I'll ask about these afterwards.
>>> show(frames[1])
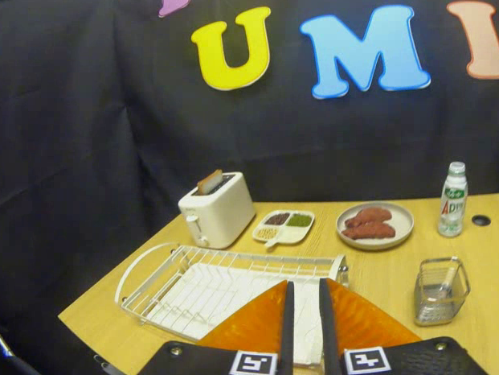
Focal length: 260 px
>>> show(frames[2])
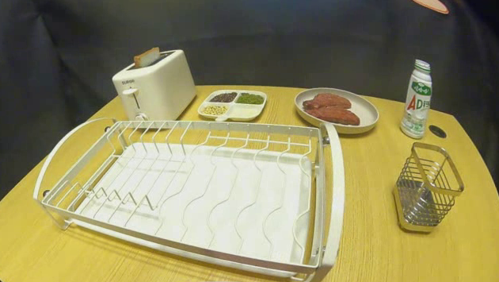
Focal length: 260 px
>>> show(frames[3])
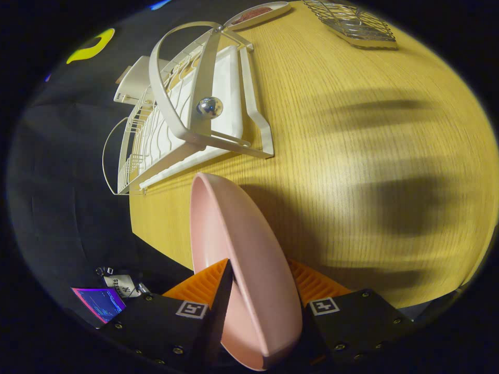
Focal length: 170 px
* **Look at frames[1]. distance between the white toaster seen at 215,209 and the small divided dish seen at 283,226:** 19 centimetres
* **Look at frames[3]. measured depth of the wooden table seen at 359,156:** 11 centimetres
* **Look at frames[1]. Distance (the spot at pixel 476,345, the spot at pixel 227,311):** 44 centimetres
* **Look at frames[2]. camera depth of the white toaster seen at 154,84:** 51 centimetres
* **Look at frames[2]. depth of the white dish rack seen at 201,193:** 37 centimetres
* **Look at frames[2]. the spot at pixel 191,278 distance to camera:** 25 centimetres
